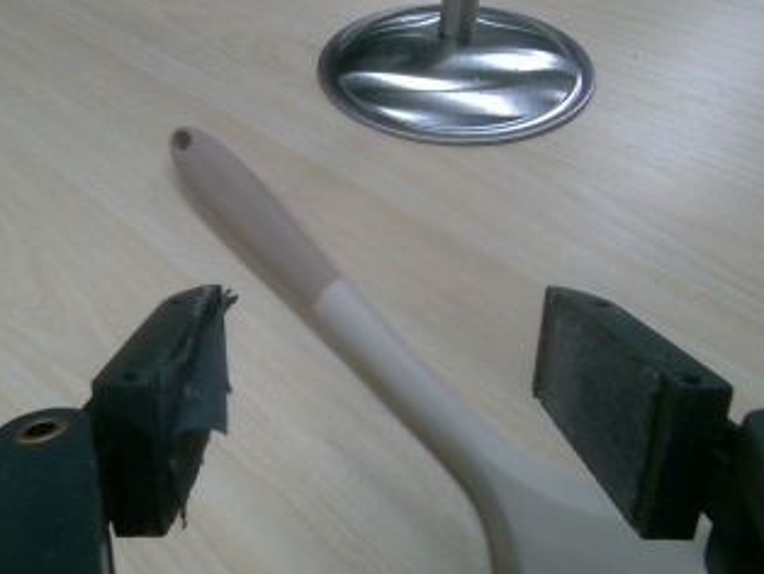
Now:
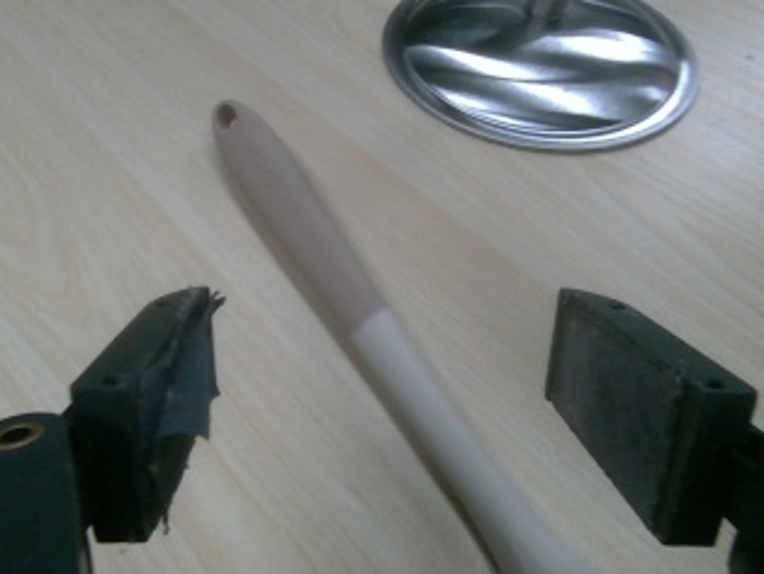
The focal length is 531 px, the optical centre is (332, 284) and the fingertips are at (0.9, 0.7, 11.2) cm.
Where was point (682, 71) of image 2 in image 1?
[580, 73]
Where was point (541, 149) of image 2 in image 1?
[466, 143]
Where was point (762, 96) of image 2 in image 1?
[650, 84]
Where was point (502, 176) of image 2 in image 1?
[435, 168]
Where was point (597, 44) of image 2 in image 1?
[506, 59]
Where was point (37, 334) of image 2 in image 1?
[19, 345]
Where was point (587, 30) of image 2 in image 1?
[494, 48]
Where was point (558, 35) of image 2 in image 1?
[469, 52]
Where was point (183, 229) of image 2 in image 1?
[151, 242]
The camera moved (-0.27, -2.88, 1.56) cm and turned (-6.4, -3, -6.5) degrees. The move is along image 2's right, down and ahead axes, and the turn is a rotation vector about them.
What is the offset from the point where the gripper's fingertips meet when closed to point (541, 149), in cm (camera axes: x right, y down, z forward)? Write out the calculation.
Same point in image 1: (466, 143)
Lens distortion: small
With the camera's turn undone = (466, 143) rotated by (6.4, 3, 6.5) degrees = (521, 93)
Parallax in y = 93 − 149 = -56 px
Pixels from centre = 93 − 284 = -191 px
Depth = (focal length × move down − pixels from centre × move ahead) ÷ parallax = (531 × (-2.88) − (-191) × 1.56) ÷ (-56) = (-1529.28 − (-297.96)) ÷ (-56) = -1231.32 ÷ (-56) = 22.0 cm
Right of the camera = (x − centre x) × depth ÷ focal length = (541 − 332) × 22.0 ÷ 531 = 8.7 cm
Down from the camera = (y − centre y) × depth ÷ focal length = (149 − 284) × 22.0 ÷ 531 = -5.6 cm
Offset = (right, down, depth) − fingertips = (8.7, -5.6, 22.0) − (0.9, 0.7, 11.2) = (7.8, -6.3, 10.8) cm
Between the fingers? no
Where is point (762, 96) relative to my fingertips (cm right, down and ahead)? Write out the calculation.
Same point in image 1: (650, 84)
Lens distortion: small
With the camera's turn undone = (650, 84) rotated by (6.4, 3, 6.5) degrees = (732, 47)
Parallax in y = 47 − 96 = -49 px
Pixels from centre = 47 − 284 = -237 px
Depth = (focal length × move down − pixels from centre × move ahead) ÷ parallax = (531 × (-2.88) − (-237) × 1.56) ÷ (-49) = (-1529.28 − (-369.72)) ÷ (-49) = -1159.56 ÷ (-49) = 23.7 cm
Right of the camera ≈ 19.4 cm
Down from the camera ≈ -8.5 cm
Offset = (right, down, depth) − fingertips = (19.4, -8.5, 23.7) − (0.9, 0.7, 11.2) = (18.5, -9.2, 12.5) cm
Between the fingers? no
